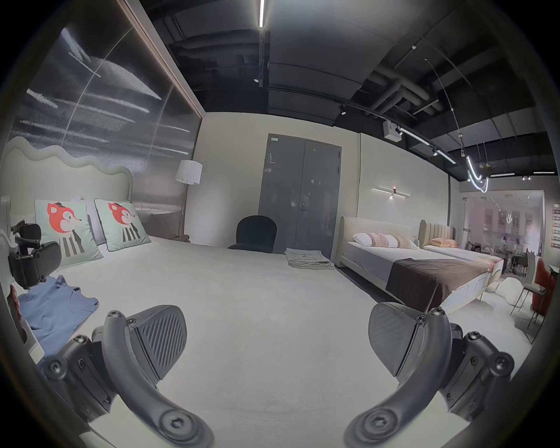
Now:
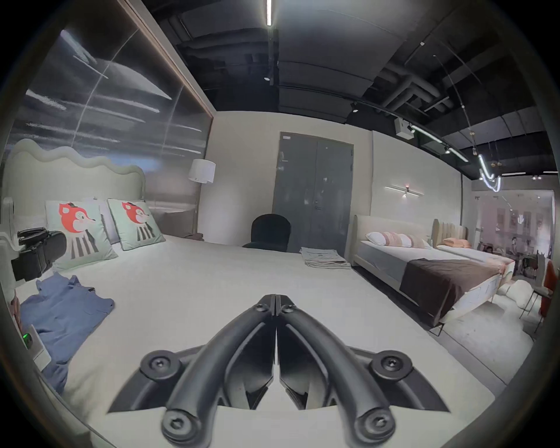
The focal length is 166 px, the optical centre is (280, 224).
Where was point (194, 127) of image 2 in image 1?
[183, 127]
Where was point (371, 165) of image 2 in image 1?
[358, 167]
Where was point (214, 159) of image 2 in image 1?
[201, 160]
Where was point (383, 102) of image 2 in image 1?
[372, 104]
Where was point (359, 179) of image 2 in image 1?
[346, 181]
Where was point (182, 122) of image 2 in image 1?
[171, 122]
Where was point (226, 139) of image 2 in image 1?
[214, 140]
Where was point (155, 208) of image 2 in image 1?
[142, 209]
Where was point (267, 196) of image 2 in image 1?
[254, 198]
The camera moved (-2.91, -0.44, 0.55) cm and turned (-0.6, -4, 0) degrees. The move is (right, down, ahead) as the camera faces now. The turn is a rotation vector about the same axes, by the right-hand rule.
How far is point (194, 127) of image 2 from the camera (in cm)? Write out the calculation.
In image 1: (183, 127)
Lens distortion: too large to triangulate
Depth by eye ≈ 215.6 cm
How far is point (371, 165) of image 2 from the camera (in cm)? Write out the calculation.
In image 1: (358, 167)
Lens distortion: too large to triangulate
Depth by eye ≈ 281.9 cm
